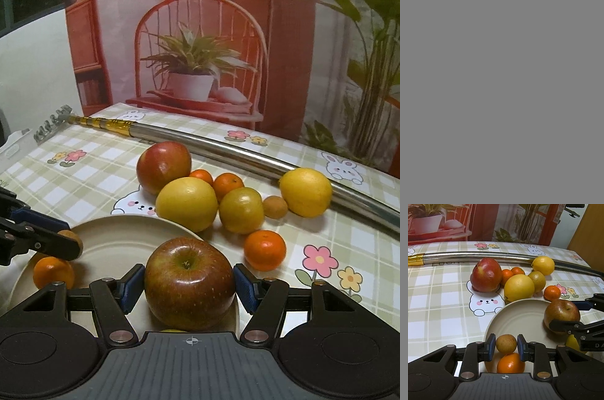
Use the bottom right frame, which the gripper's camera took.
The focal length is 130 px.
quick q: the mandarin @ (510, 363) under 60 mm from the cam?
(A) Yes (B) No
B
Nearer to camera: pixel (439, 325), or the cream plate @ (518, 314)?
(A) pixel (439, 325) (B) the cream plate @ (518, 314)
A
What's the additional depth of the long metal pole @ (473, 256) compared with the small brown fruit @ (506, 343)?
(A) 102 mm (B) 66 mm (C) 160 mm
C
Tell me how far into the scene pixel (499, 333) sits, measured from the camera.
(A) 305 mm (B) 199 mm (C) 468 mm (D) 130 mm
B
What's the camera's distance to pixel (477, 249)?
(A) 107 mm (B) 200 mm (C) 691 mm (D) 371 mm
D
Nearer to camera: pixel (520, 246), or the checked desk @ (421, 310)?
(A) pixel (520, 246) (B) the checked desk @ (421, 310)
B
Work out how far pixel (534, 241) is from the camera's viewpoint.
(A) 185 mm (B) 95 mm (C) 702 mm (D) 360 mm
C
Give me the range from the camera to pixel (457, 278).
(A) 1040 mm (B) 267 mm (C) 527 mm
B
